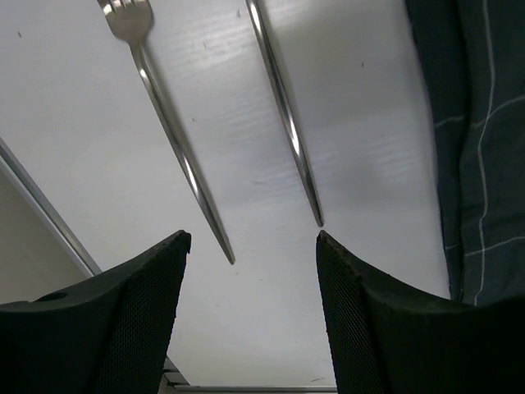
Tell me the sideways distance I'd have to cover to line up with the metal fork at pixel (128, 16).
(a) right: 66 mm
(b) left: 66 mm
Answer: (b)
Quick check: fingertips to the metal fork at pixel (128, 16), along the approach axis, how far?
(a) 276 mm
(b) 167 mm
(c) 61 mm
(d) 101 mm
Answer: (d)
